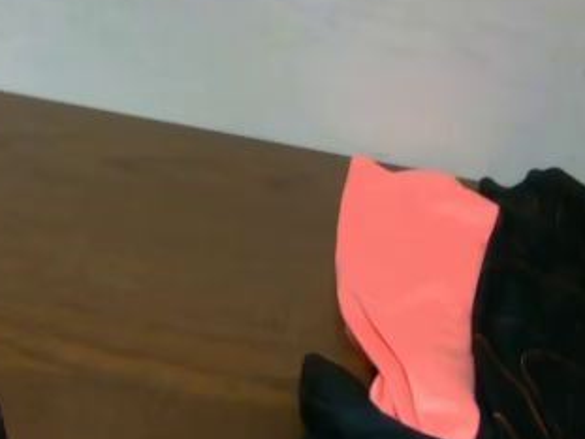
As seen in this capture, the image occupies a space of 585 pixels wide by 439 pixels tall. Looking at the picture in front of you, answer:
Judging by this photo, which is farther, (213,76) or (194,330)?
(213,76)

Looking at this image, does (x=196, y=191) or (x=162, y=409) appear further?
(x=196, y=191)

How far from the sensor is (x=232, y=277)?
415 millimetres

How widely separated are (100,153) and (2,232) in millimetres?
143

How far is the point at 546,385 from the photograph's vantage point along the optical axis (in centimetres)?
34.8

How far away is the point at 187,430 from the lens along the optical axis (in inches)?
11.85

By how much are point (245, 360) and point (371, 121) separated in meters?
0.333

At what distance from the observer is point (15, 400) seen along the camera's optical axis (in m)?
0.299

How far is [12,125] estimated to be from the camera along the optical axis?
0.553 metres

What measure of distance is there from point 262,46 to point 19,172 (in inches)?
9.62

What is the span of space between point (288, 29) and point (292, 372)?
343 millimetres

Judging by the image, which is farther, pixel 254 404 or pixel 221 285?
pixel 221 285

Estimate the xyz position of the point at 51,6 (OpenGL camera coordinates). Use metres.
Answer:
(-0.224, 0.198, -0.568)

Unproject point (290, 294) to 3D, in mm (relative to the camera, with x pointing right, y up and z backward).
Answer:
(-1, -50, -410)

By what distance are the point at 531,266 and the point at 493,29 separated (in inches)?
9.27

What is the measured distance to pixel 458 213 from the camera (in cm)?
50.7

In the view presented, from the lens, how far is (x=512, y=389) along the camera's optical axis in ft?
1.083

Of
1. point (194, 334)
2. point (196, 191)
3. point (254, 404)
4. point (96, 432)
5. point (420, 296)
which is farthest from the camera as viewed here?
point (196, 191)

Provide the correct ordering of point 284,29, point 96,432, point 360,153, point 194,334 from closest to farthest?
1. point 96,432
2. point 194,334
3. point 284,29
4. point 360,153

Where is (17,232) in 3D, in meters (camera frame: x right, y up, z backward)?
(-0.187, -0.009, -0.416)

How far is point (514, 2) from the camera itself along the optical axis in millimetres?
547

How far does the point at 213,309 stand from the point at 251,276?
48 mm

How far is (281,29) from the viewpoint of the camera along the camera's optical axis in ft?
1.864
